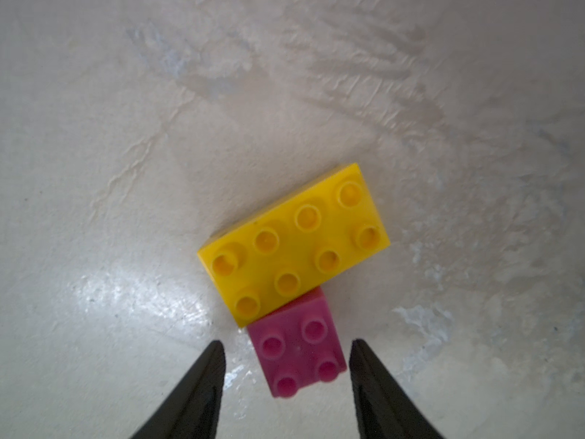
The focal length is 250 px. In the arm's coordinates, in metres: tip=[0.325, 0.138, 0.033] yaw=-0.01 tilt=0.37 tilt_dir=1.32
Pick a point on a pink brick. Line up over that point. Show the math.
Pink brick: at (298, 353)
Where the gripper would land: (288, 357)
Error right in the picture ~ 0.003 m
Error up in the picture ~ 0.001 m
Picture right, in the arm's axes = (cos(yaw), sin(yaw)) = (cos(-0.01), sin(-0.01)) = (1.000, -0.010)
Picture up, in the arm's axes = (-sin(yaw), cos(yaw)) = (0.010, 1.000)
Move = error right * picture right + error up * picture up = 0.003 * (1.000, -0.010) + 0.001 * (0.010, 1.000) = (0.003, 0.001) m
Goal = tip + move = (0.325, 0.138) + (0.003, 0.001) = (0.328, 0.139) m
Distance to move = sqrt(0.003**2 + 0.001**2) = 0.003 m
Already lined up (within 0.02 m)? 0.003 < 0.02, so yes
